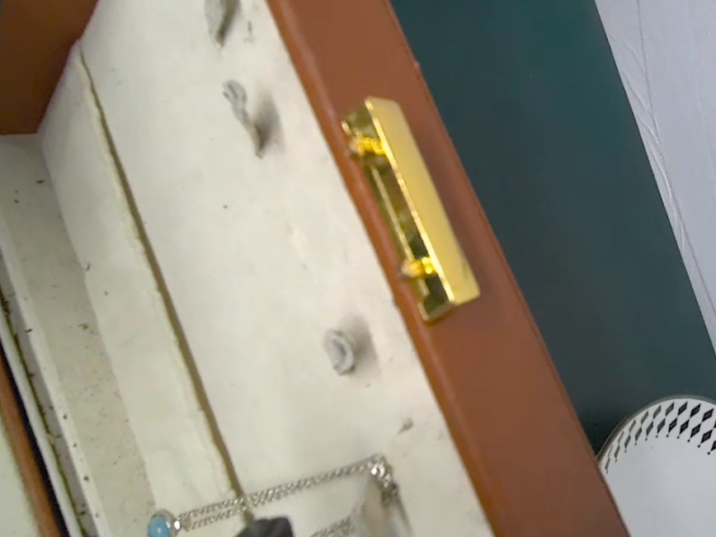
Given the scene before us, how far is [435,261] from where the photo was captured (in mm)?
87

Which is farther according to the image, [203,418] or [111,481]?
[111,481]

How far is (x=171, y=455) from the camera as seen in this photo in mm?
207

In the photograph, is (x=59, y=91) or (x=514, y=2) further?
(x=514, y=2)

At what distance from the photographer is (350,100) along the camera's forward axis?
0.098 metres

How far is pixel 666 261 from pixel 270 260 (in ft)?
1.332

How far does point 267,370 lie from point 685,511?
0.345m

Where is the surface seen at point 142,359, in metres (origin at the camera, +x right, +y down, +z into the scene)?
(-0.066, 0.027, 0.212)

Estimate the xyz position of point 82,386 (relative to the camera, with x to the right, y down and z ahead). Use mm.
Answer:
(-91, 37, 231)

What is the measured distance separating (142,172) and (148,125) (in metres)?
0.016

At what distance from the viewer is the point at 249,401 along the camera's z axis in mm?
165

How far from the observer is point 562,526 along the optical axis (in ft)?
0.297

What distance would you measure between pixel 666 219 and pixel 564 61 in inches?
6.36

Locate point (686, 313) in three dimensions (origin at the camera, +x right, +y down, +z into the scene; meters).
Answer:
(0.275, 0.037, 0.416)

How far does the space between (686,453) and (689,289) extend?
0.459ft

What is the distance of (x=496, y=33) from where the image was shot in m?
0.439

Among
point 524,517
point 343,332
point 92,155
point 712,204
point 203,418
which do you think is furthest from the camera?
point 712,204

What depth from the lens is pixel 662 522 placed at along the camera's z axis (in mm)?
342

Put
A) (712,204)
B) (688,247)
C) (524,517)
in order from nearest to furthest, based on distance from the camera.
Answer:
(524,517) < (712,204) < (688,247)

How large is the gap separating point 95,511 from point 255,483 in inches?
2.94

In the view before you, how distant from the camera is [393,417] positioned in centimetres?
11.3

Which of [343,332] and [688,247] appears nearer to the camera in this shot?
[343,332]

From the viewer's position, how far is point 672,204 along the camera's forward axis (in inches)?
17.47
